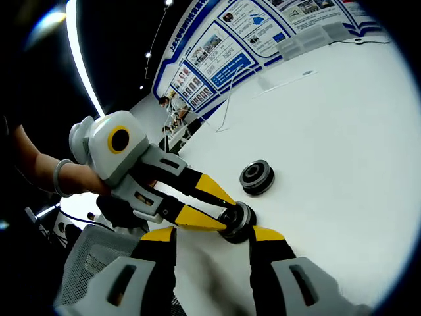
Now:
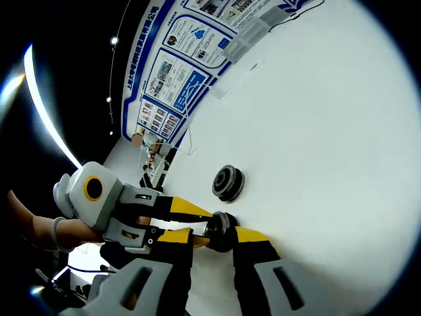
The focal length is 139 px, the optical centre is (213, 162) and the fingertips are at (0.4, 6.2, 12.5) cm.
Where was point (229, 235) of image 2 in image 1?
[246, 229]
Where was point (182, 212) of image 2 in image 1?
[207, 192]
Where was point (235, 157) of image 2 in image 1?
[269, 153]
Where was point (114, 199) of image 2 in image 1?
[136, 156]
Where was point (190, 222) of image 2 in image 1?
[210, 203]
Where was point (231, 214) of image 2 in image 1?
[252, 209]
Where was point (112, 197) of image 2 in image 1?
[134, 153]
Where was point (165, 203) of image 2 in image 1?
[192, 176]
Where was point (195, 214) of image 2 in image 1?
[219, 197]
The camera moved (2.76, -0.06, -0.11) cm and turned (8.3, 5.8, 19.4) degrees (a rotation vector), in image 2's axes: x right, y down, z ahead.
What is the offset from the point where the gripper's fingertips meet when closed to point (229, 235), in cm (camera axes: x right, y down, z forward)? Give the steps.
Match in image 1: (246, 229)
Lens distortion: too large to triangulate
Depth: about 11.6 cm
Right of the camera: about 1.5 cm
Down from the camera: about 6.7 cm
From the fingertips = (right, down, depth) - fingertips = (1.5, 6.7, 11.6) - (0.4, 6.2, 12.5) = (1.1, 0.5, -0.9) cm
Between the fingers? yes
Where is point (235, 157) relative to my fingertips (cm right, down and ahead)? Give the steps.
Match in image 1: (269, 153)
Lens distortion: too large to triangulate
Depth: about 20.8 cm
Right of the camera: about 3.3 cm
Down from the camera: about -0.9 cm
From the fingertips = (right, down, depth) - fingertips = (3.3, -0.9, 20.8) - (0.4, 6.2, 12.5) = (2.9, -7.1, 8.3) cm
Between the fingers? no
